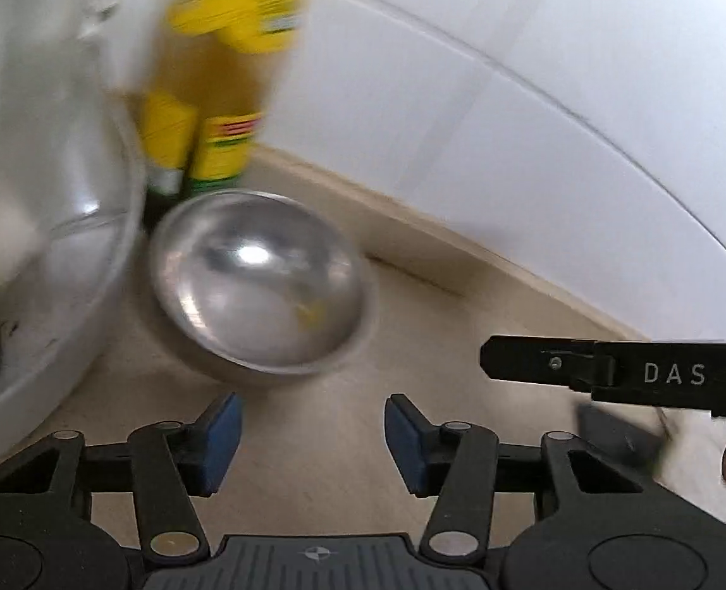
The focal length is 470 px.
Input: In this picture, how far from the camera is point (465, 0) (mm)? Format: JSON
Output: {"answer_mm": 231}
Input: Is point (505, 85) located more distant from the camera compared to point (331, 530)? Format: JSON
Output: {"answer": true}
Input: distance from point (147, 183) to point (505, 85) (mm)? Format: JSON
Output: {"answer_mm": 222}
